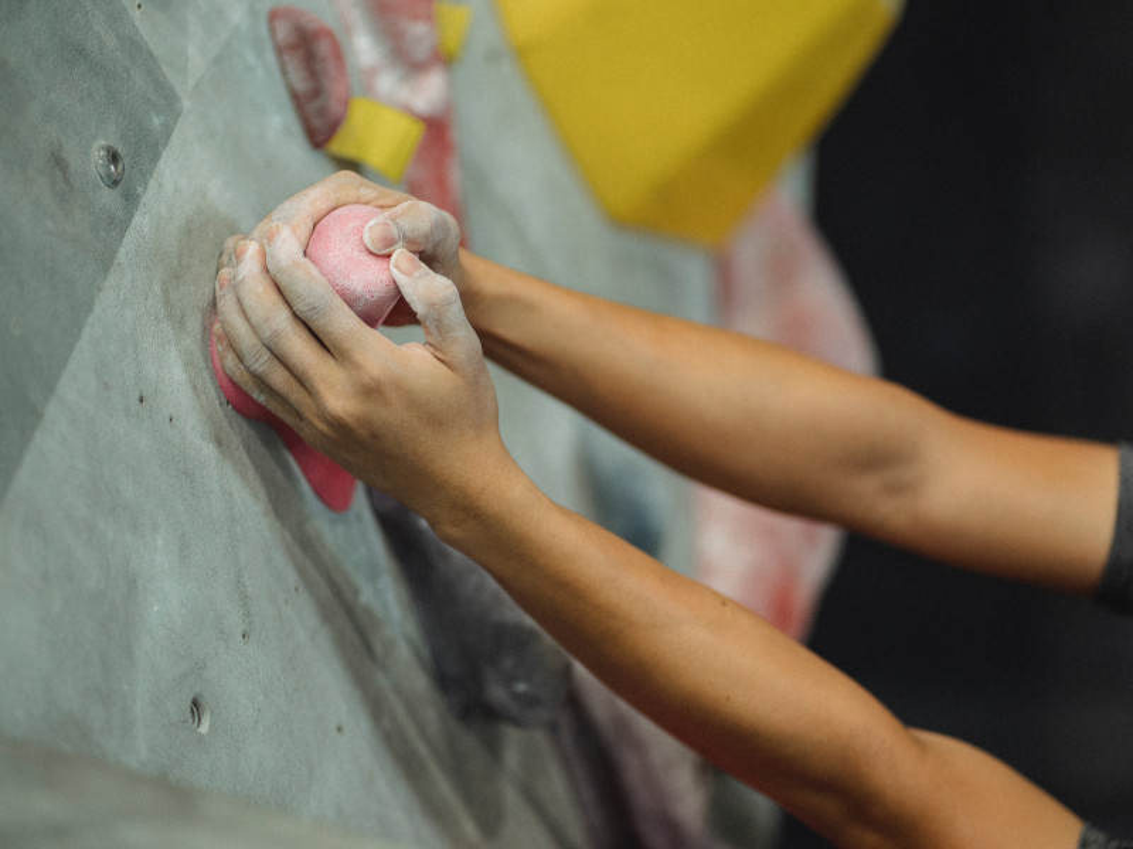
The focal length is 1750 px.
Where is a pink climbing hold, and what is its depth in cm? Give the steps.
Location: (360, 297)
Edge pixels: (303, 476), (357, 204)
Size in pixels = √((357 − 303)² + (476 − 204)²) = 277 px
True size ≈ 14.0 cm
Depth = focal length × true size ÷ size in pixels = 1750 × 14.0 ÷ 277 = 88.4 cm
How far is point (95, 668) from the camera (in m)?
0.815
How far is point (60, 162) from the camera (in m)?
0.835
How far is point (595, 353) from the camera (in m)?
1.076
